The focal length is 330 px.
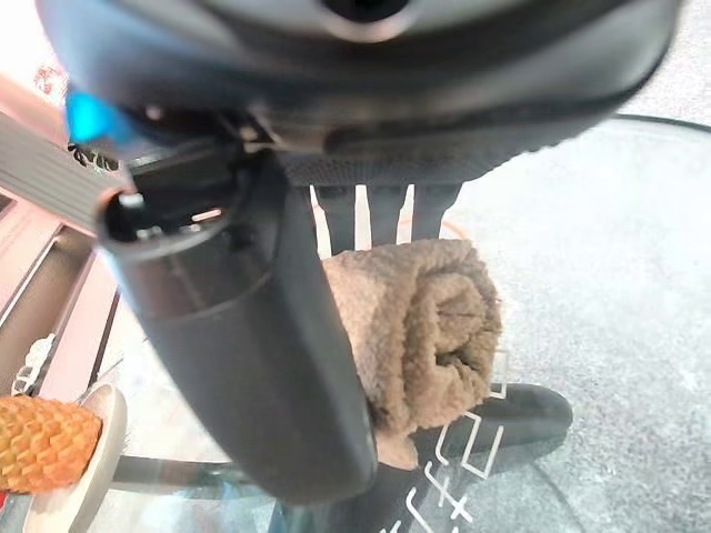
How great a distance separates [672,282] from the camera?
400mm

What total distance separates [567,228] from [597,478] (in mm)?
338

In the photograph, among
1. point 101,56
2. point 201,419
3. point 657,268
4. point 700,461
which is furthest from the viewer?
point 657,268

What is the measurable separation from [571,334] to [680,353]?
0.106 m

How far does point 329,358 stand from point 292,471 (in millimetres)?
31

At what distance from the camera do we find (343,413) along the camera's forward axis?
79 millimetres

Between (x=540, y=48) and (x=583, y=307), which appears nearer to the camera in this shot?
(x=540, y=48)

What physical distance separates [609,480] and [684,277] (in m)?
0.250

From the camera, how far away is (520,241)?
561mm

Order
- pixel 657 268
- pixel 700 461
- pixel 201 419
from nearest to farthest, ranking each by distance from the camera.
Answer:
pixel 201 419 → pixel 700 461 → pixel 657 268

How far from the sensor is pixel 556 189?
56.1 cm

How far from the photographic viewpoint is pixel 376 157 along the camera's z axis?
6.5cm

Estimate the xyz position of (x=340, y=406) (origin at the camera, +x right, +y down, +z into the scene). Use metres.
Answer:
(-0.004, 0.030, 0.077)

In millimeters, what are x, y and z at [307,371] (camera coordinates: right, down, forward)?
(-10, 19, 69)

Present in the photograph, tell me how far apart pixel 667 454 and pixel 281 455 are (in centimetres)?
45.0

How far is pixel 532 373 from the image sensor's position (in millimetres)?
452

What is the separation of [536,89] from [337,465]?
87mm

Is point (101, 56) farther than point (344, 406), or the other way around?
point (344, 406)

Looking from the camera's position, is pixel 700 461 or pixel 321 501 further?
pixel 700 461

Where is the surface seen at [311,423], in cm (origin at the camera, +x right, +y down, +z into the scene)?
(-1.0, 3.3, 7.5)

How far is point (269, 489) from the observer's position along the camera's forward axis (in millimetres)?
83

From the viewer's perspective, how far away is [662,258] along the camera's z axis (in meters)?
0.418

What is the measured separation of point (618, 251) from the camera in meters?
0.455
